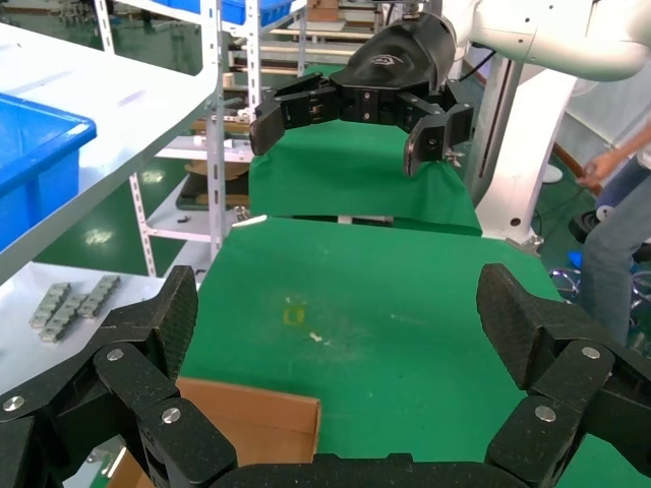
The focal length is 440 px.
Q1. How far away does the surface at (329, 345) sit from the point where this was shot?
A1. 62.2 cm

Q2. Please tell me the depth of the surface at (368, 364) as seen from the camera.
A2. 59.7 cm

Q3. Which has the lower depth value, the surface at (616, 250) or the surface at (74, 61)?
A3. the surface at (74, 61)

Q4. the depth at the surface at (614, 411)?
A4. 10.1 cm

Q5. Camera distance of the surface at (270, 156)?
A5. 132.6 cm

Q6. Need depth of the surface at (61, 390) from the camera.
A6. 9.3 cm

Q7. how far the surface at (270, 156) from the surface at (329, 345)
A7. 83.1 cm

